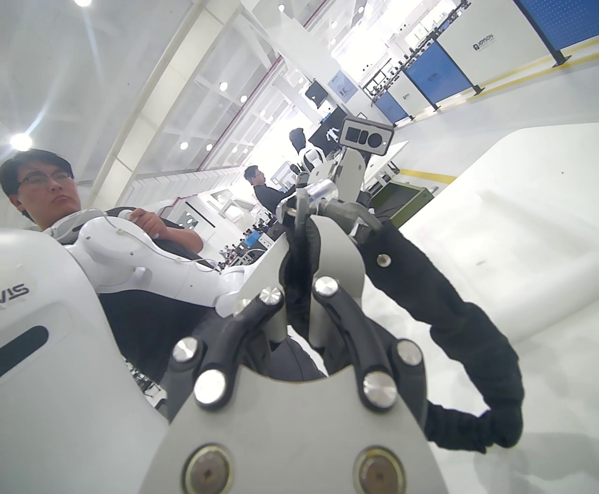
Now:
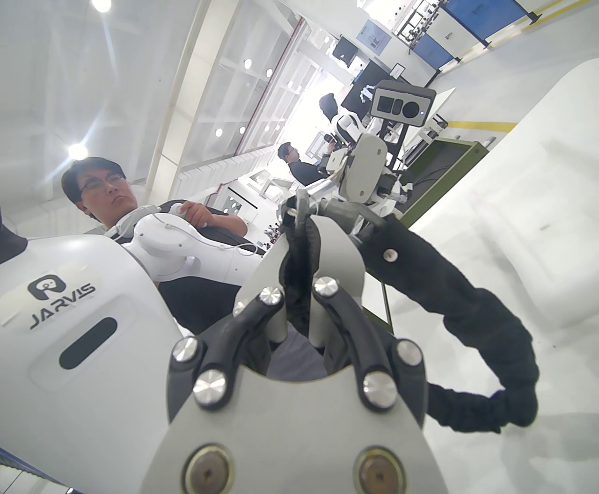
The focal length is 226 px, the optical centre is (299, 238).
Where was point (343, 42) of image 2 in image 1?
[316, 85]
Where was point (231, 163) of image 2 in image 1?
[193, 178]
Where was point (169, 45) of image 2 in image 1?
[146, 52]
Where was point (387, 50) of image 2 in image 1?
[353, 100]
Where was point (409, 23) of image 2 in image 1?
[373, 80]
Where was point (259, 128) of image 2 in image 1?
[227, 148]
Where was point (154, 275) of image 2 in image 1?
[96, 285]
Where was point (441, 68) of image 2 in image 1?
[397, 123]
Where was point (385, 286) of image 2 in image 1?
hidden
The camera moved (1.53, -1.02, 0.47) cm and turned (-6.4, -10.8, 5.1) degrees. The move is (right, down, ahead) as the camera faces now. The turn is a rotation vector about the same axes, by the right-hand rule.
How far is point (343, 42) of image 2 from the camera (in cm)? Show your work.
Match in image 1: (316, 85)
Lens distortion: too large to triangulate
Depth by eye ≈ 481.1 cm
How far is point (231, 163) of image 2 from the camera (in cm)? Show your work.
Match in image 1: (193, 178)
Lens distortion: small
Without the rotation = (193, 178) rotated by (6.4, 10.8, -5.1) degrees = (233, 163)
Parallax in x = 233 − 231 = 2 px, too small to triangulate
Depth by eye ≈ 588.1 cm
